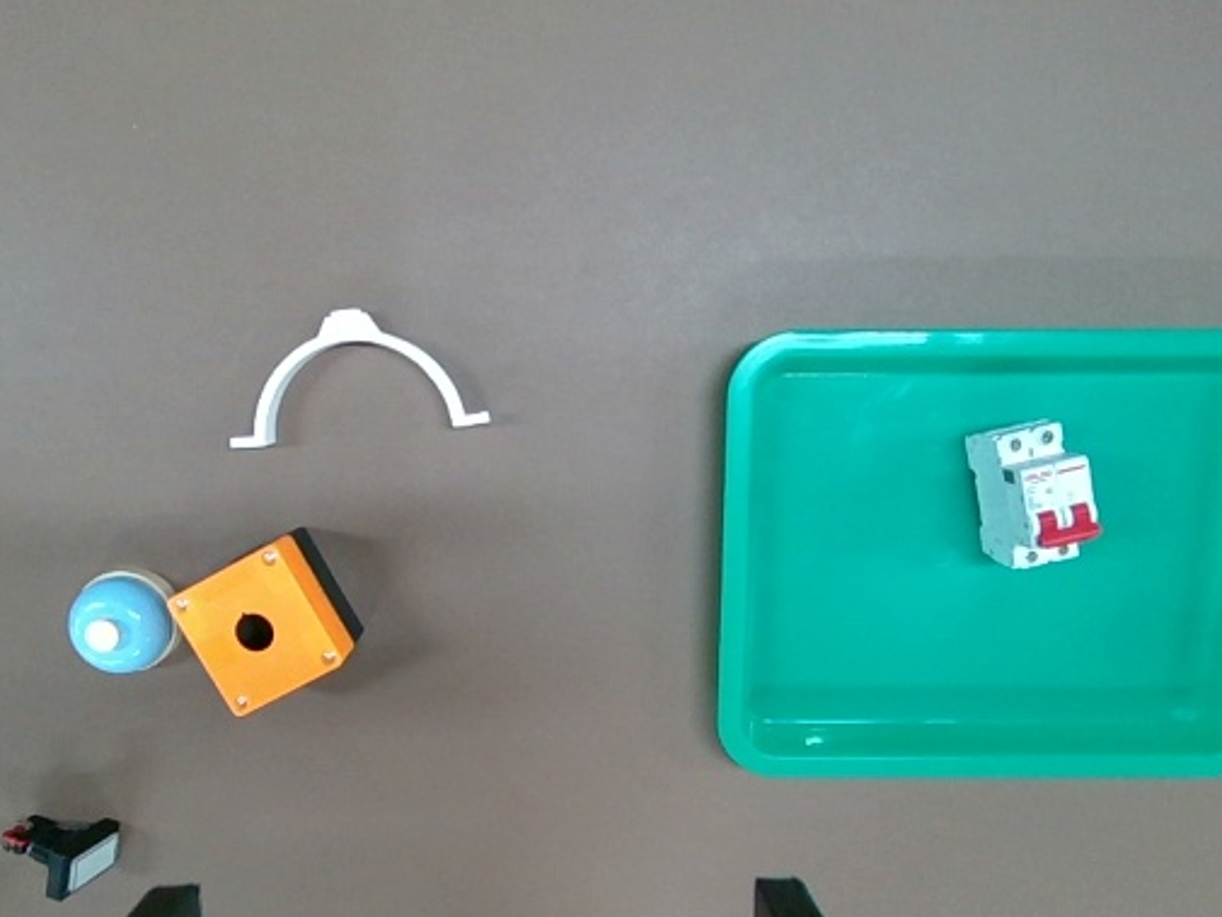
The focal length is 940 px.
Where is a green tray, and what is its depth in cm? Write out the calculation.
Position in the image: (882, 652)
Opposite edges: (1013, 332), (1013, 775)
Size in pixels = 775 - 332 = 443 px
Actual size ≈ 26.3 cm
Depth = focal length · actual size / size in pixels = 940 · 26.3 / 443 = 55.8 cm
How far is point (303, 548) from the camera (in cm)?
55.0
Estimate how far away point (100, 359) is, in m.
0.555
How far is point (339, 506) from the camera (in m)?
0.570
